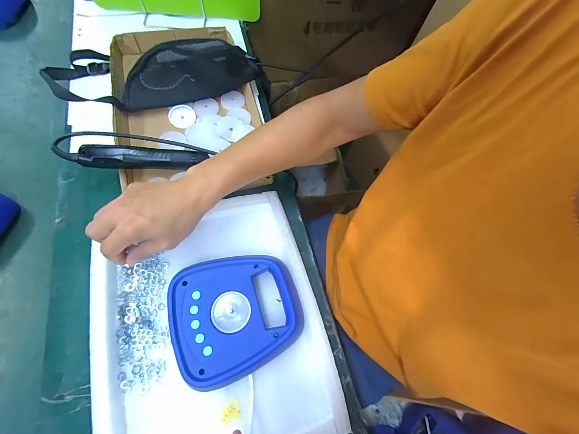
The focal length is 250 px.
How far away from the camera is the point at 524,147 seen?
0.207 m

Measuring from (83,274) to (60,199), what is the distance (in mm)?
138

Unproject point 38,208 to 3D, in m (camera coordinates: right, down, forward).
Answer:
(-0.424, -0.014, 0.422)

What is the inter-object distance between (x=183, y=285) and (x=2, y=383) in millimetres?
263

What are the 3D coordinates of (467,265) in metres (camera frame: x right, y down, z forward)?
(0.188, 0.051, 0.264)

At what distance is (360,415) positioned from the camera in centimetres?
35.4

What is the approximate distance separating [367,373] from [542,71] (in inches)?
22.11

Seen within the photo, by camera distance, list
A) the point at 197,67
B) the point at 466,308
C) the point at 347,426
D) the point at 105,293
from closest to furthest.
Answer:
the point at 466,308, the point at 347,426, the point at 105,293, the point at 197,67

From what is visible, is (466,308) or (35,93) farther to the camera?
(35,93)

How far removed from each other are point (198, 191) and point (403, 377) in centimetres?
50.7

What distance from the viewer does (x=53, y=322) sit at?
35.7cm

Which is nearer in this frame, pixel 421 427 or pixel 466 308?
pixel 466 308

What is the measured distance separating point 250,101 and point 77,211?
377 mm

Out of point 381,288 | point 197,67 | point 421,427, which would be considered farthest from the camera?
point 421,427

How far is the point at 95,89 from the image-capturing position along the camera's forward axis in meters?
0.543

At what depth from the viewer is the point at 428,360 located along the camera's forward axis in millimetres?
379

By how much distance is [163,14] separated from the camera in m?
0.628

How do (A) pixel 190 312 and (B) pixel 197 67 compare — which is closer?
(A) pixel 190 312

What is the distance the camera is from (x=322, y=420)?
1.058 feet

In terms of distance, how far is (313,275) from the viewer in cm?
42.3

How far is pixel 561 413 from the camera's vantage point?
229 mm

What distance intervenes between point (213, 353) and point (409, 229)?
303mm

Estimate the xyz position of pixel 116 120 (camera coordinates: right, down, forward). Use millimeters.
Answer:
(-325, -182, 471)
